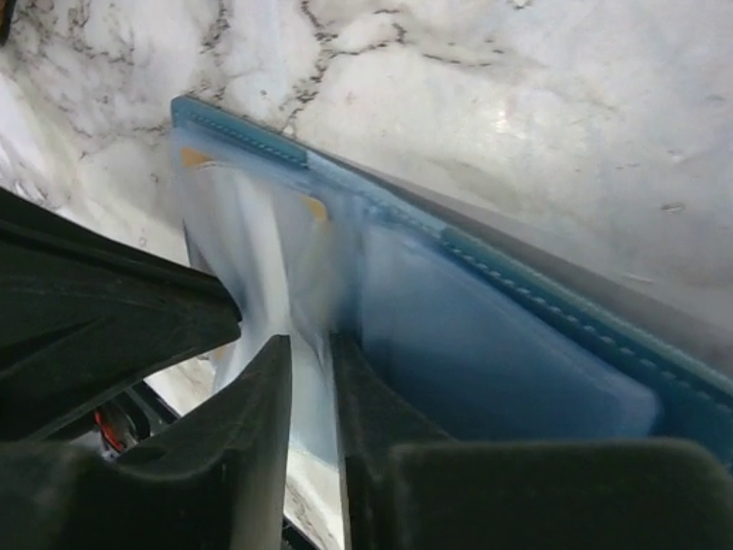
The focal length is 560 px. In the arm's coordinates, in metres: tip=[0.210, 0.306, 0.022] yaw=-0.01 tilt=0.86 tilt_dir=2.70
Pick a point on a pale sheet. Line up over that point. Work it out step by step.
Pale sheet: pixel (261, 270)
Where the gripper would land: (319, 342)
Gap right in the picture ≈ -0.023 m
Gap up in the picture ≈ 0.014 m
Picture right, in the arm's axes = (cos(yaw), sin(yaw)) = (cos(-0.01), sin(-0.01)) = (1.000, -0.010)
Picture up, in the arm's axes = (-sin(yaw), cos(yaw)) = (0.010, 1.000)
Move = gap right × picture right + gap up × picture up = -0.023 × (1.000, -0.010) + 0.014 × (0.010, 1.000) = (-0.023, 0.014) m
Target = tip + move = (0.210, 0.306) + (-0.023, 0.014) = (0.187, 0.320) m
Distance to move = √((-0.023)² + 0.014²) = 0.027 m
Lined up before the move (within 0.02 m)? 0.027 ≥ 0.02, so no
